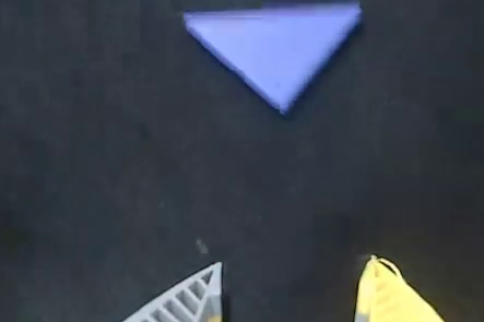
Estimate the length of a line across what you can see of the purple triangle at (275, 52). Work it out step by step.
Physical size: about 4.0 cm
Edge pixels: (272, 7), (279, 111)
Size in pixels = sqrt((279 - 272)^2 + (111 - 7)^2) = 104 px
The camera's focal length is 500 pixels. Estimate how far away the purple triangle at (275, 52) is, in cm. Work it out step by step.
Distance = focal length * physical size / size in pixels = 500 * 4.0 / 104 = 19.2 cm
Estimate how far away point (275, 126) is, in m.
0.19
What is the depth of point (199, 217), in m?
0.19
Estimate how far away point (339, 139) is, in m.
0.19
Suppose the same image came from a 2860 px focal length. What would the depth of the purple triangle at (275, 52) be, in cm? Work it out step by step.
Distance = focal length * physical size / size in pixels = 2860 * 4.0 / 104 = 110.0 cm
